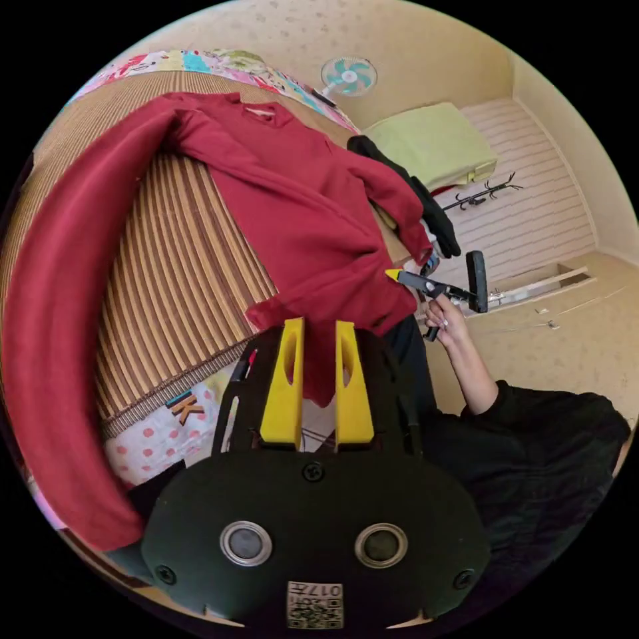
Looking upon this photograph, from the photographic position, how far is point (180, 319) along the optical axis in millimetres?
124

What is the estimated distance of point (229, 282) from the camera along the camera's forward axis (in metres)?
0.156

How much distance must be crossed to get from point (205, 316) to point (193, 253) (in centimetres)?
6.1

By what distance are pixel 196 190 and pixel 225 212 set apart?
0.045 metres

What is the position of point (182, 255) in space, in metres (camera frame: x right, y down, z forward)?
(-0.124, -0.061, 0.132)

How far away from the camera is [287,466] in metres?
0.047

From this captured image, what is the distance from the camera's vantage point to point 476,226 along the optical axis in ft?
5.170

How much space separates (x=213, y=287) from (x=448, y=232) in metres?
0.837

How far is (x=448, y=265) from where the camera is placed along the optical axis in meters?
2.023

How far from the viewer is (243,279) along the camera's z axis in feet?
0.544

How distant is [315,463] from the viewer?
0.158 ft

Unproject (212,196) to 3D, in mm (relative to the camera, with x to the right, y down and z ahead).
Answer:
(-122, -142, 155)

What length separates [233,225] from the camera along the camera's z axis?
0.559ft

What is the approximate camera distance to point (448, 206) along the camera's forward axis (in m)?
1.570

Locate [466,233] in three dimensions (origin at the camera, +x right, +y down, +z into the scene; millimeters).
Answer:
(1725, -1093, 1695)

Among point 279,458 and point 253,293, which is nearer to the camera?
point 279,458

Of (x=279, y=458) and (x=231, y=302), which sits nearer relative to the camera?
(x=279, y=458)

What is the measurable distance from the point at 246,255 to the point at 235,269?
21 mm

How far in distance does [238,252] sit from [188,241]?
0.051 meters

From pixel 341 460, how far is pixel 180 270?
0.575 feet

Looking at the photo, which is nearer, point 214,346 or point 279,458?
point 279,458
